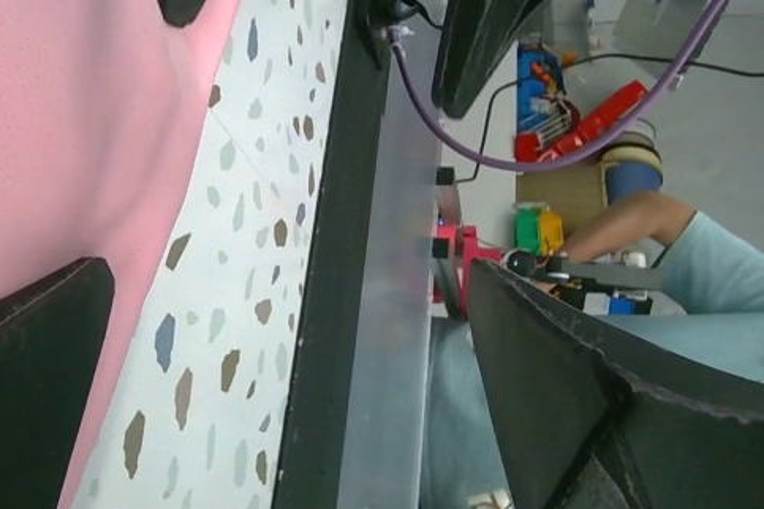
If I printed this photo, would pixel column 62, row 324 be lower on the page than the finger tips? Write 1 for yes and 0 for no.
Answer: 1
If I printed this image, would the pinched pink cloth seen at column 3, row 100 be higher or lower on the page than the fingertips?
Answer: higher
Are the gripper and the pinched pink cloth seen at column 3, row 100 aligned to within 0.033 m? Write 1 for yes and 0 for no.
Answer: 0
